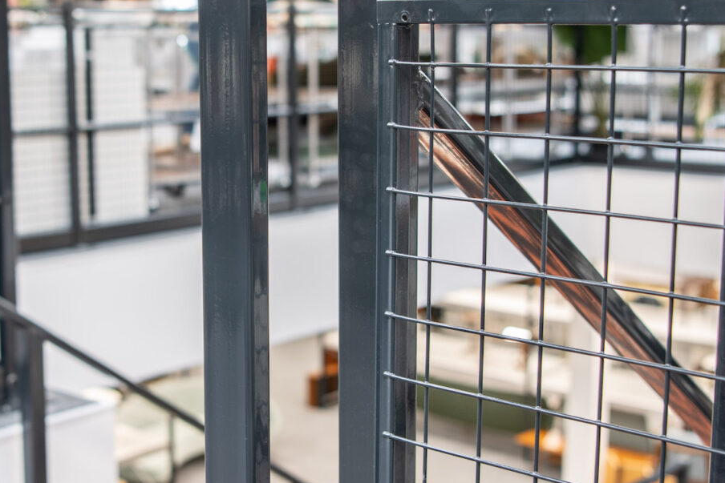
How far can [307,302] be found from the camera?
19.5 ft

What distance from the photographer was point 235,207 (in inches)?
37.5

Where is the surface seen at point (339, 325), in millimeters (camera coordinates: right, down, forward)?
(-22, 77, 1076)

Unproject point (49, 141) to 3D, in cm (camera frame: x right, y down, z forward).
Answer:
(-135, -43, 491)

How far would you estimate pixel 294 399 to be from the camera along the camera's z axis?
12.9 metres

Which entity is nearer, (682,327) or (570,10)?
(570,10)

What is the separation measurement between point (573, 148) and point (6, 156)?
15.8 feet

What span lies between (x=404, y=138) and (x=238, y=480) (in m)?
0.34

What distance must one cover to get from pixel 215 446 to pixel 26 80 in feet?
13.5

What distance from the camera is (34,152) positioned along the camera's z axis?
192 inches

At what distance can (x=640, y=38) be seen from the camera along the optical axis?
9875 mm

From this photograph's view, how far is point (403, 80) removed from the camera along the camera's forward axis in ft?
3.46

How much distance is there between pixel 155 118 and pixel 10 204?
184 centimetres

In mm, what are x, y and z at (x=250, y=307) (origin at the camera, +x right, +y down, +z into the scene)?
(-94, 55, 964)

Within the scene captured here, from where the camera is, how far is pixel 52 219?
495 centimetres

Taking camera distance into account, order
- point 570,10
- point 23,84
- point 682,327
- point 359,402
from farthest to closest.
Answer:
point 682,327 → point 23,84 → point 359,402 → point 570,10

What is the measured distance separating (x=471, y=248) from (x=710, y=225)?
19.8 ft

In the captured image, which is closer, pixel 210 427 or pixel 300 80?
pixel 210 427

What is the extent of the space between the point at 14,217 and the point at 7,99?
374mm

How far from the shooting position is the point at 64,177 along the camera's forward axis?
16.4 ft

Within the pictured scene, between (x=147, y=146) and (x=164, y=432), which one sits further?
(x=164, y=432)

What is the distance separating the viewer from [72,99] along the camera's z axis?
479 centimetres

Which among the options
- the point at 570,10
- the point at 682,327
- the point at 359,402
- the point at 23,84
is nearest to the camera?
the point at 570,10
